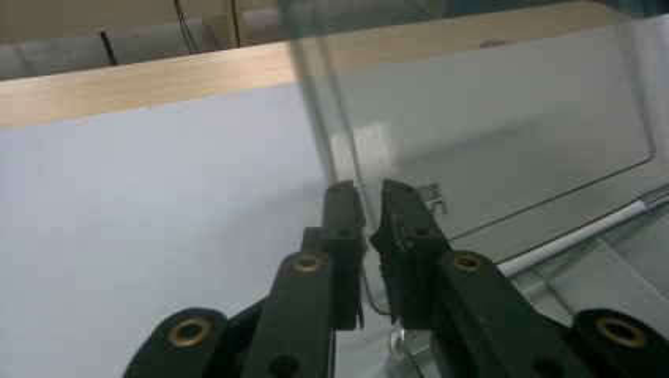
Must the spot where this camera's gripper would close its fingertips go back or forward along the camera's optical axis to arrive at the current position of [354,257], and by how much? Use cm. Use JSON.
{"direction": "back", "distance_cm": 3.5}

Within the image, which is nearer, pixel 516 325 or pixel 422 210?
pixel 516 325

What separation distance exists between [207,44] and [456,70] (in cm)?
137.5

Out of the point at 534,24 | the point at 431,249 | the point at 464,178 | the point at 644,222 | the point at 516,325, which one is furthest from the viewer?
the point at 534,24

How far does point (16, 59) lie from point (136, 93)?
5.192 ft

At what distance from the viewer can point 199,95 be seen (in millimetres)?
284

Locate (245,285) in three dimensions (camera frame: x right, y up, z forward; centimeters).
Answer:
(-4.2, -4.6, 16.1)

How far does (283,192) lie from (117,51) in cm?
162.0

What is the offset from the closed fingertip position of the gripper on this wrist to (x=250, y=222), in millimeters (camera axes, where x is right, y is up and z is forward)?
(-55, -11, 70)

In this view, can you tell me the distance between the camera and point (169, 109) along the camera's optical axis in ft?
0.780

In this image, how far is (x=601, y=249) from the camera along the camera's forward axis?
0.138 meters

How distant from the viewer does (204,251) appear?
17.1 centimetres

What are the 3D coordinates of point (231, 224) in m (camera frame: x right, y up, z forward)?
(-0.055, -0.019, 0.182)

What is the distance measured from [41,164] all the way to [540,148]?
0.320 metres

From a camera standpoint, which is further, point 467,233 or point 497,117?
point 497,117

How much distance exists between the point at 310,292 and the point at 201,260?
12.2cm

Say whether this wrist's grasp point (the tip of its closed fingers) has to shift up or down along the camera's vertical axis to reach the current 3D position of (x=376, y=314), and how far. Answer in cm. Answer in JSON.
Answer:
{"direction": "down", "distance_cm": 5.0}

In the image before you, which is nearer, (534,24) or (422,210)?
(422,210)

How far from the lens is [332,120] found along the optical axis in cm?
24.3

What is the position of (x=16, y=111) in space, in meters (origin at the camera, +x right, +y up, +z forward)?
(-0.237, 0.058, 0.253)

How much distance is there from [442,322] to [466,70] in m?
0.281

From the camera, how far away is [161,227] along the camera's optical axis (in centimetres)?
17.7

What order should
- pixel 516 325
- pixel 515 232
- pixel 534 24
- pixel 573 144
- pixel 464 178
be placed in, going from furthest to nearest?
pixel 534 24, pixel 573 144, pixel 464 178, pixel 515 232, pixel 516 325

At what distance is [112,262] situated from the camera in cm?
16.4

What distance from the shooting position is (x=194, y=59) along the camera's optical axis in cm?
32.0

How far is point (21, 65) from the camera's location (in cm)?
132.2

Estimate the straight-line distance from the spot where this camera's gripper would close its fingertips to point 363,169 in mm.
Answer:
104
